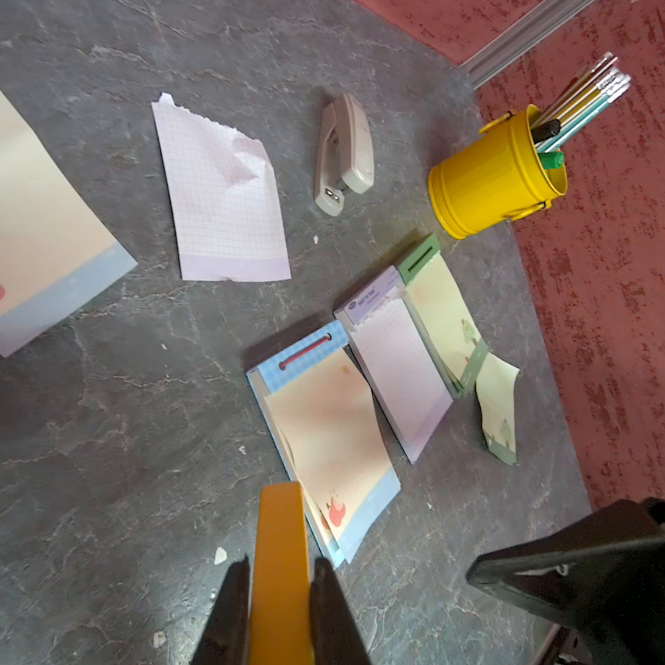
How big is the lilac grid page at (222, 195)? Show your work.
Real size ≈ 11.8 cm
Opposite edges: (209, 120), (238, 281)
Size in the image = √((238 - 209)² + (281 - 120)²) = 164 px
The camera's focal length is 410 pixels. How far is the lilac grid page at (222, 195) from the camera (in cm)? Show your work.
Distance from the camera = focal length · real size / size in the image = 410 · 11.8 / 164 = 29.5 cm
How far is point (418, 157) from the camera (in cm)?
50.5
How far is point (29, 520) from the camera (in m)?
0.191
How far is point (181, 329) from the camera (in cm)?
26.0
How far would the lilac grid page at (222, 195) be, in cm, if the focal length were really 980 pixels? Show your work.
Distance from the camera = focal length · real size / size in the image = 980 · 11.8 / 164 = 70.5 cm
